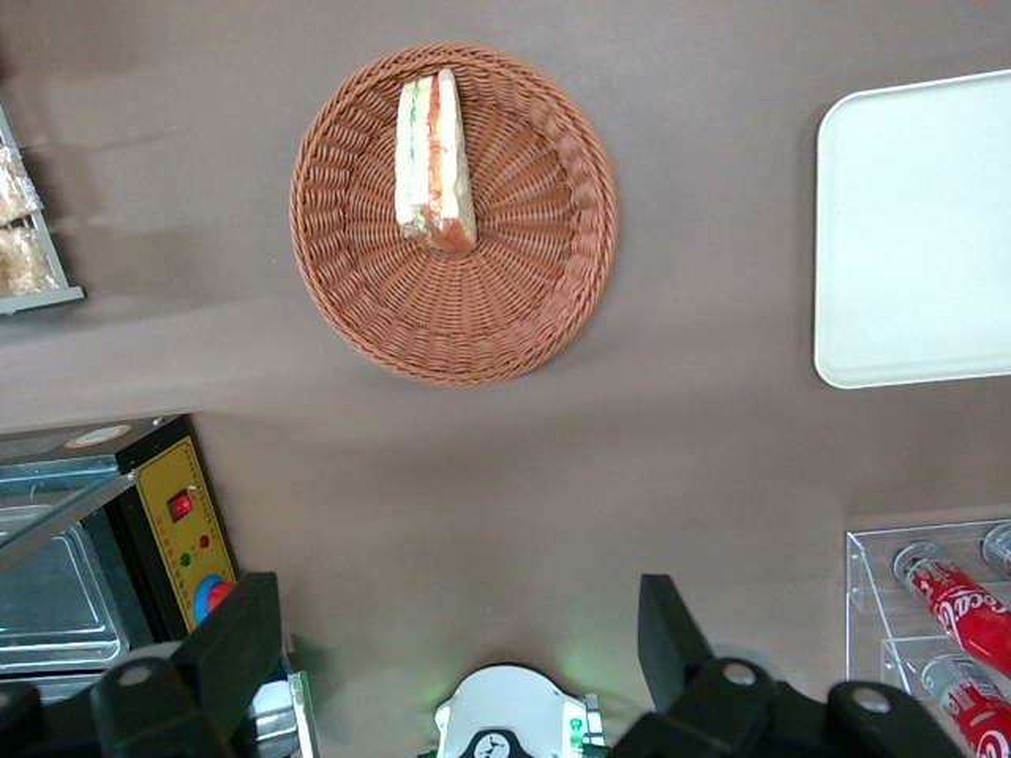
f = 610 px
The real width of the reddish-brown wicker basket is roughly 29 centimeters.
Measured from the camera, the reddish-brown wicker basket is 61 centimeters away.
